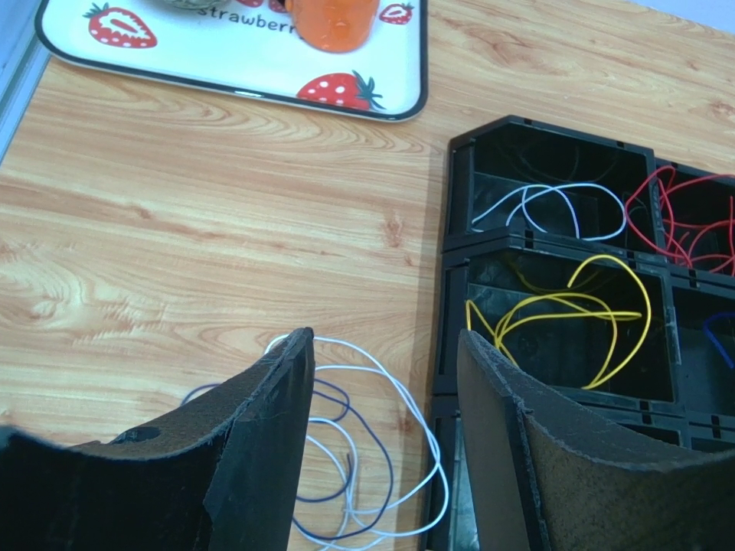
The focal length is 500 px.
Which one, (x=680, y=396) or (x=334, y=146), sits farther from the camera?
(x=334, y=146)

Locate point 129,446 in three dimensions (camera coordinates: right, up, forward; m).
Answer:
(-0.031, -0.022, 0.065)

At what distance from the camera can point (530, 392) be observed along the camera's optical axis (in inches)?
3.74

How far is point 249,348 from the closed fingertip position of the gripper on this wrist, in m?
0.261

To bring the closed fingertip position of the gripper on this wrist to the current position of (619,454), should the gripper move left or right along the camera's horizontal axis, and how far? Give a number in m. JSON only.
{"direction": "right", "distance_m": 0.026}

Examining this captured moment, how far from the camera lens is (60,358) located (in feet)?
1.180

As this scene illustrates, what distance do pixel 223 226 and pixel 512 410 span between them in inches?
14.66

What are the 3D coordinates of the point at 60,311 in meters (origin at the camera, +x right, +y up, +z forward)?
(-0.225, -0.027, 0.371)

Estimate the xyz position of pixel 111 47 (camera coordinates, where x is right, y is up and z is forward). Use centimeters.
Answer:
(-23.2, 20.7, 45.8)

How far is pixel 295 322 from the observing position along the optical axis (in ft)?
1.324

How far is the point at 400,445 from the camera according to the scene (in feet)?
1.259

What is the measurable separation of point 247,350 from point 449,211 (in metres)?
0.206

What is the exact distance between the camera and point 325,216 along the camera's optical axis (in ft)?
1.456

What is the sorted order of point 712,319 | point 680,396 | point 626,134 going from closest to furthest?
point 680,396, point 712,319, point 626,134

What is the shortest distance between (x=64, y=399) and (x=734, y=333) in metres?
0.592

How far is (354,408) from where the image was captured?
0.387m

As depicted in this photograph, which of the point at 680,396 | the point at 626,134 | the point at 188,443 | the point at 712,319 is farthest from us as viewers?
the point at 626,134

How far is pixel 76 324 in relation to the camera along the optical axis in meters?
0.370

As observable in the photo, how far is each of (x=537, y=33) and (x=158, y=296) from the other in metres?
0.521

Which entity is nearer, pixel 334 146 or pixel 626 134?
pixel 334 146

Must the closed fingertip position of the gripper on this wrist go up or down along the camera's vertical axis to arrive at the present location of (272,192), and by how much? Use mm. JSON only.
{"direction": "up", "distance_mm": 94}

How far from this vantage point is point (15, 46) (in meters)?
0.449

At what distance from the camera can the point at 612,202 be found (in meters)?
0.469

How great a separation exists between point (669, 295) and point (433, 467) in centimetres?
23.0

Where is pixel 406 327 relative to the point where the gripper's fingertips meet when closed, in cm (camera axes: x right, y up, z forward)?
(2.7, -2.4, 27.1)

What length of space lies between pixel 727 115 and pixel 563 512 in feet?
2.432

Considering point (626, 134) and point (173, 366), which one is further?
point (626, 134)
